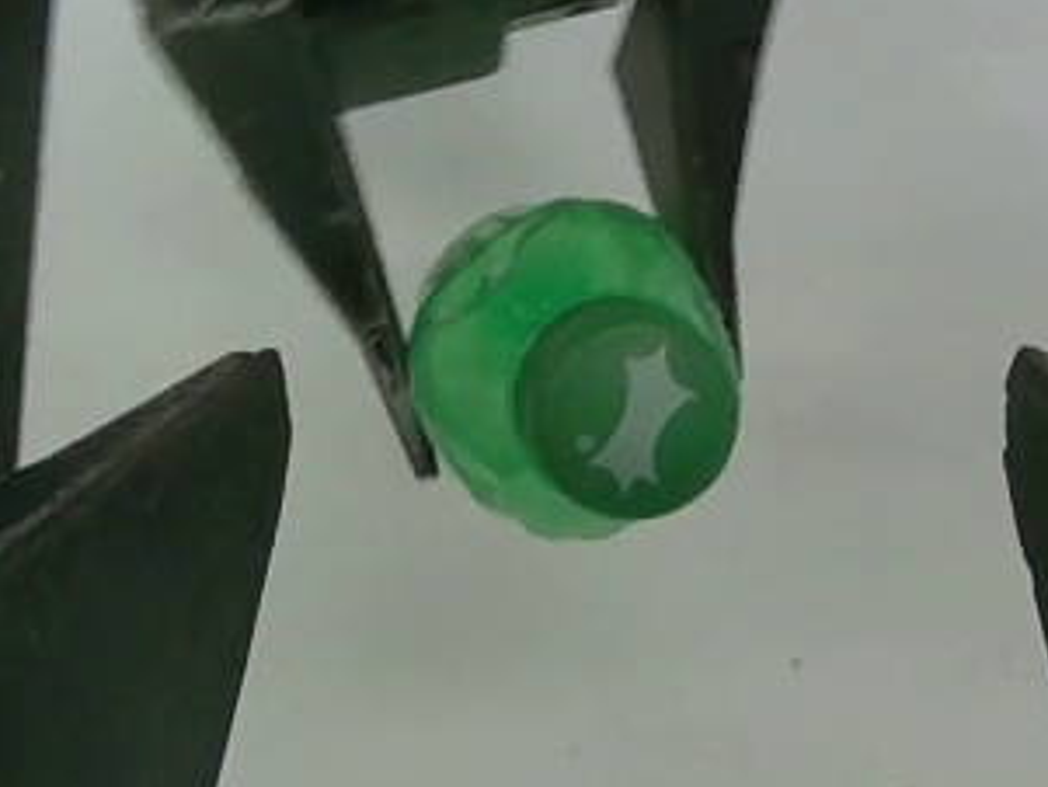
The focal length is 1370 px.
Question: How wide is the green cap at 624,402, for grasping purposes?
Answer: About 0.031 meters

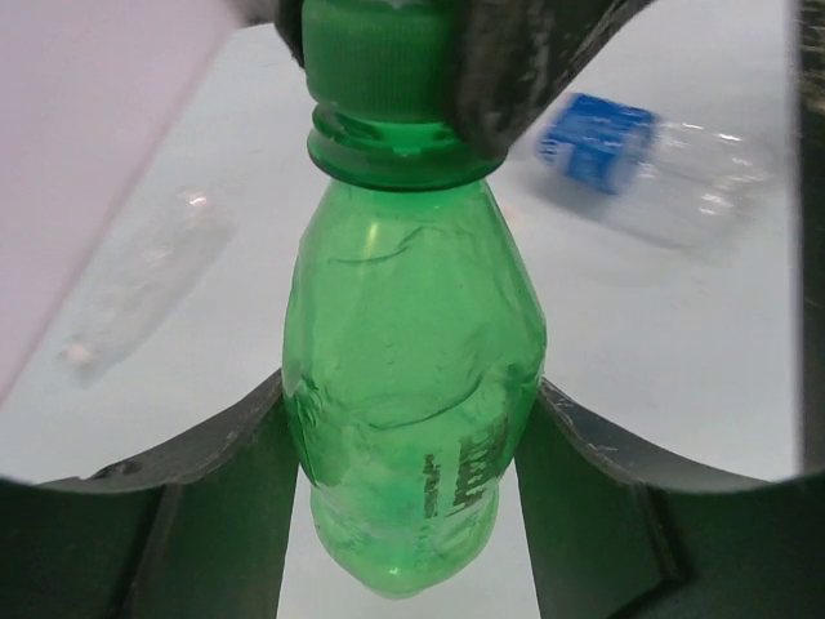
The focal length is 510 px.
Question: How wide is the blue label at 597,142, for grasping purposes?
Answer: About 0.073 meters

